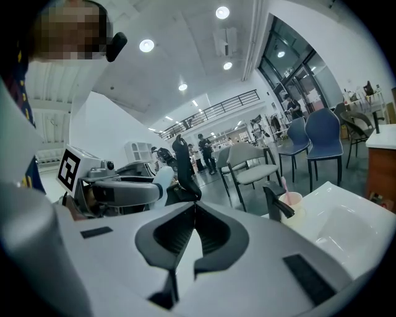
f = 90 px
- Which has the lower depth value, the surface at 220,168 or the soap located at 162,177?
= soap located at 162,177
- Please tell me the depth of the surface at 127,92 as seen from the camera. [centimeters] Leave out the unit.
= 390.9
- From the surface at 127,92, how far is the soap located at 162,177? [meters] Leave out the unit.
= 6.524
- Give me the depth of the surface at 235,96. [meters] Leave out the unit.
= 5.164
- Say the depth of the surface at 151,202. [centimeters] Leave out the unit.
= 11.7
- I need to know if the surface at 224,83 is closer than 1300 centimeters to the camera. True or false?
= true
